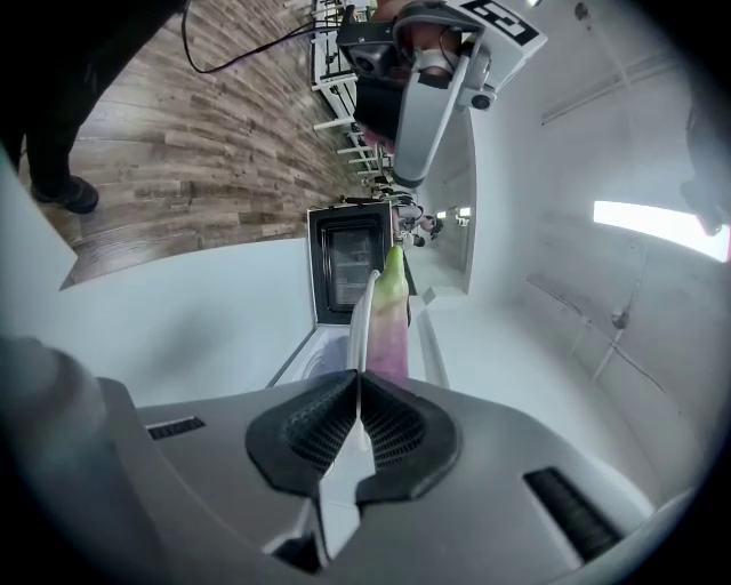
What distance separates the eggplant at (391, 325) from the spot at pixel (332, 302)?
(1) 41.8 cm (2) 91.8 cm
(1)
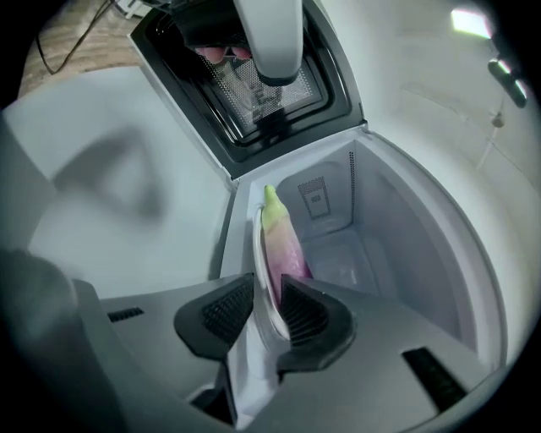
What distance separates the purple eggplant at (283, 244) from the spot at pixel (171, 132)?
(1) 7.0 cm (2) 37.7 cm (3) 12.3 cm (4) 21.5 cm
(4)
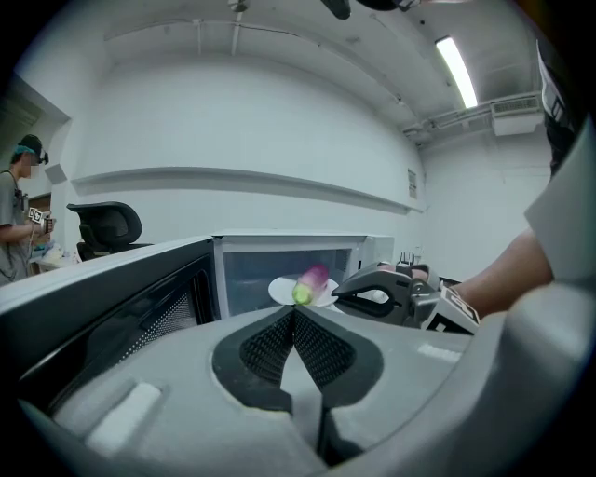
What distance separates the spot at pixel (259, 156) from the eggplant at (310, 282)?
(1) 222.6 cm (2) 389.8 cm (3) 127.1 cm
(3)
